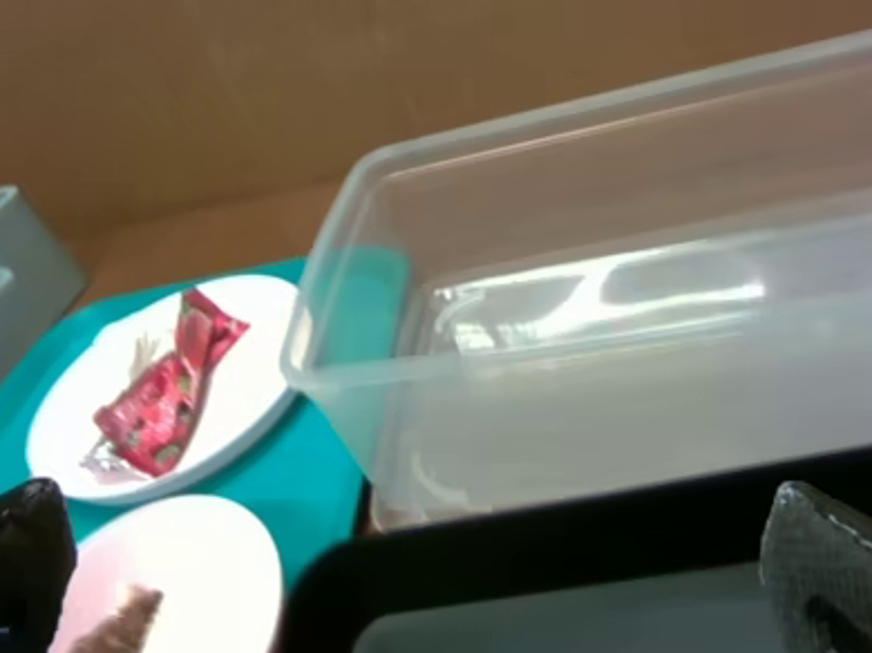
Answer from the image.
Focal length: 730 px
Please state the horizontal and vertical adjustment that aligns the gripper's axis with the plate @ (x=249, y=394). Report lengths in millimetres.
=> 99 mm left; 182 mm down.
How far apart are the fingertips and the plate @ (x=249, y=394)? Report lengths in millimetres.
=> Around 350 mm.
